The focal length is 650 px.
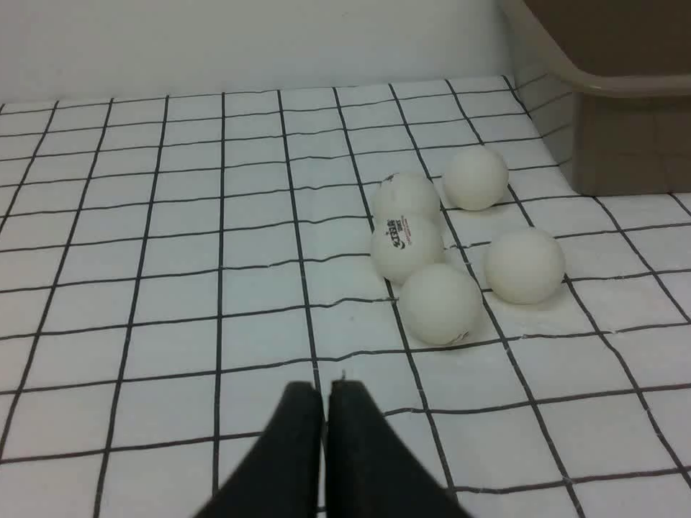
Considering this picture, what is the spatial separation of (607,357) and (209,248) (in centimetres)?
22.6

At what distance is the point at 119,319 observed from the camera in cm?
34.4

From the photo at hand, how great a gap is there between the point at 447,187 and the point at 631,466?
0.200 metres

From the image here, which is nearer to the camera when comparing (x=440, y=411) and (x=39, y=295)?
(x=440, y=411)

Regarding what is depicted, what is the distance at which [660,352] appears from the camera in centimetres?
32.1

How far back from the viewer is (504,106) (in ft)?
1.731

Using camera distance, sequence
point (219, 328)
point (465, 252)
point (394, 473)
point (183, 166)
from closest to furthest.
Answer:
point (394, 473) < point (219, 328) < point (465, 252) < point (183, 166)

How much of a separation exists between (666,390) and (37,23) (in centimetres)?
51.6

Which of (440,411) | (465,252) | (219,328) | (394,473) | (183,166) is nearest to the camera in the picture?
(394,473)

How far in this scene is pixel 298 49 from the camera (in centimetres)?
54.8

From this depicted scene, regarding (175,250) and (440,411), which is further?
(175,250)

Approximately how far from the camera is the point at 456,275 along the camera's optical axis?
320 mm

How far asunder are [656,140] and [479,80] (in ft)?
0.674

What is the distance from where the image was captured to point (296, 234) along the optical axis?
401mm

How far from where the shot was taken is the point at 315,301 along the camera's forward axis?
35.3cm

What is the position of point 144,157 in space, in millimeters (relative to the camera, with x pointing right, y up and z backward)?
(-150, 75, -479)

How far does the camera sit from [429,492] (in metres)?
0.080

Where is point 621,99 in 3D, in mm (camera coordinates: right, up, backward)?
(149, 87, -364)

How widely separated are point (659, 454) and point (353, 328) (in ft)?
0.479

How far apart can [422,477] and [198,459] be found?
0.213 metres

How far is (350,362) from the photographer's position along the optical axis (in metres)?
0.318

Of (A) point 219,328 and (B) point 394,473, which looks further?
(A) point 219,328

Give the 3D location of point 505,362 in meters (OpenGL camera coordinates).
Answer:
(0.077, -0.050, -0.317)
